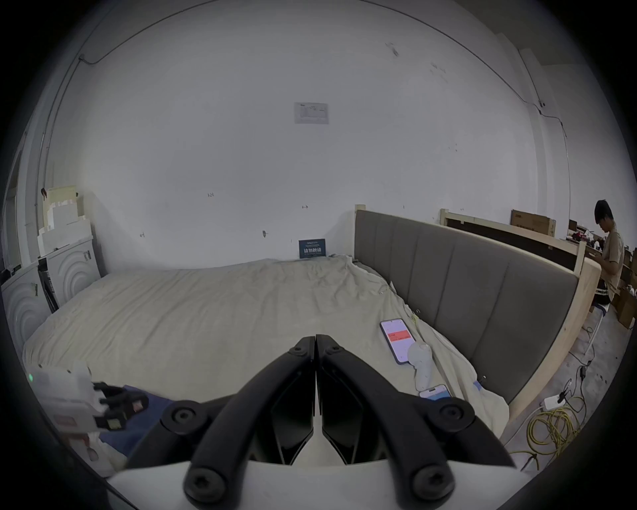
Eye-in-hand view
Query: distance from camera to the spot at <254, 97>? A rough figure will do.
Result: Maybe 89 centimeters.
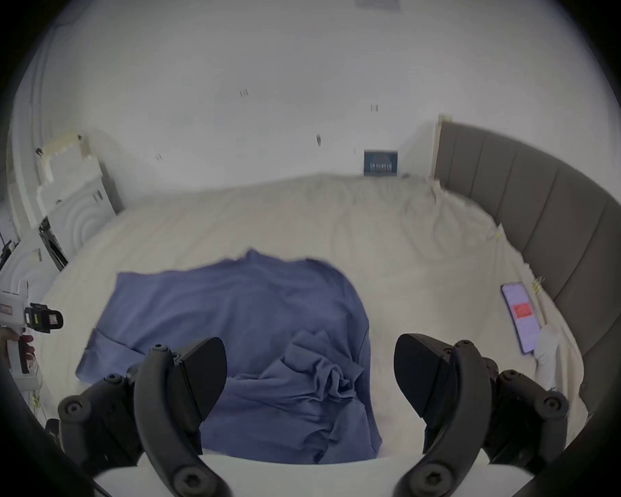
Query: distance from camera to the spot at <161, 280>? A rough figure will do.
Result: Maybe 39 centimeters.
